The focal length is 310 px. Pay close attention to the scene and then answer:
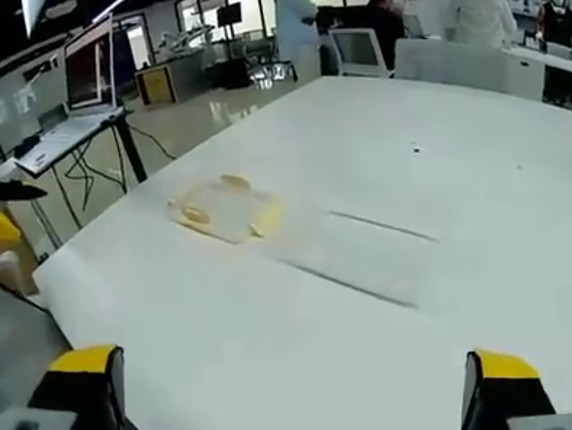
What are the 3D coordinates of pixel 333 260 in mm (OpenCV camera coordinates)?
(55, 53, 351)

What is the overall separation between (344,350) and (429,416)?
100 millimetres

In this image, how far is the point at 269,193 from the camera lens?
0.486m

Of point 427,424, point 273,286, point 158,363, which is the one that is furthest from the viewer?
point 273,286

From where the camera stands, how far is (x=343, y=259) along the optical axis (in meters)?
0.350

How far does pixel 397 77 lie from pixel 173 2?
5476 mm

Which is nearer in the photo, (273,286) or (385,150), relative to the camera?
(273,286)

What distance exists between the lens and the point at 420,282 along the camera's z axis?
0.301m

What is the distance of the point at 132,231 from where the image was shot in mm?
463

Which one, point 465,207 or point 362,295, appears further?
point 465,207

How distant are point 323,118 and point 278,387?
2.092ft

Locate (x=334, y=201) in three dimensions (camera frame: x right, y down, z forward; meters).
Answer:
(0.071, -0.020, 0.445)

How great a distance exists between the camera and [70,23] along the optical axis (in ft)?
11.985

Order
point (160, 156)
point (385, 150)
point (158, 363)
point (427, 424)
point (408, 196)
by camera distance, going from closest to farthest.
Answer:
point (427, 424) < point (158, 363) < point (408, 196) < point (385, 150) < point (160, 156)

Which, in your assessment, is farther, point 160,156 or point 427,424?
point 160,156

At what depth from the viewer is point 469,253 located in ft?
1.037

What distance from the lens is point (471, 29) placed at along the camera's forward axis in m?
1.351

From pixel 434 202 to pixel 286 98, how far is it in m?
0.684

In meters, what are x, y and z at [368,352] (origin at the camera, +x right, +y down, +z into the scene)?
(0.073, 0.125, 0.251)

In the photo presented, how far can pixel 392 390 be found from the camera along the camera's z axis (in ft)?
0.709

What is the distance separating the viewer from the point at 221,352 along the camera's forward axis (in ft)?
0.897

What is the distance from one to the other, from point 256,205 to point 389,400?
333 mm

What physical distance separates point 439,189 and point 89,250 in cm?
57.5
